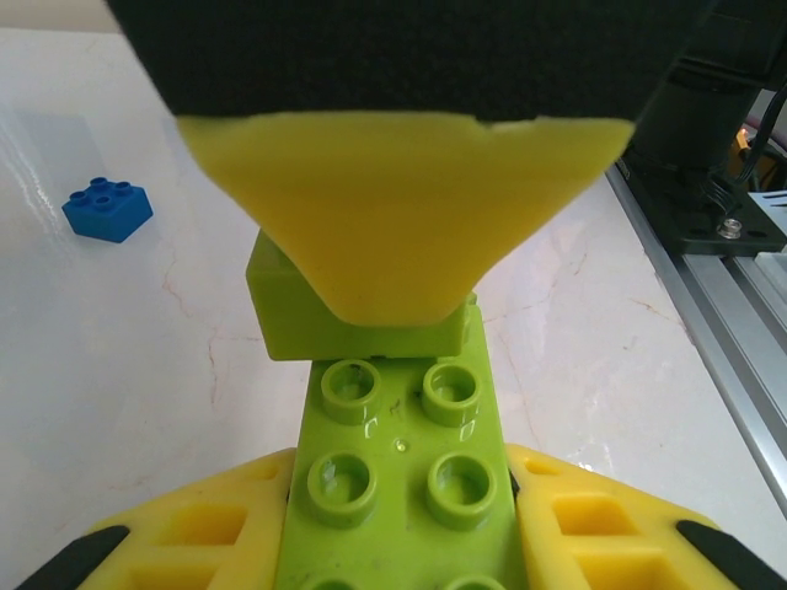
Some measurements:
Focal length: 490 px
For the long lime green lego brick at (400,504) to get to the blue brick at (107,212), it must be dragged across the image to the left.
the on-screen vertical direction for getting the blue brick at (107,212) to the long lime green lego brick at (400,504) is down
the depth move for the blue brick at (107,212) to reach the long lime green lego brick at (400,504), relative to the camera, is closer
